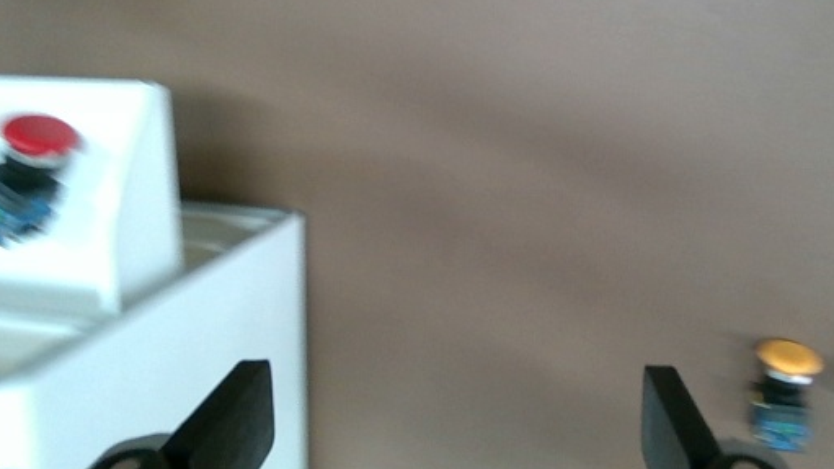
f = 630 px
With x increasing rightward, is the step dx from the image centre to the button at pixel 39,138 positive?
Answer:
no
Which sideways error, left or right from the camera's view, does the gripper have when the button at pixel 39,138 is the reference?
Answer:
right
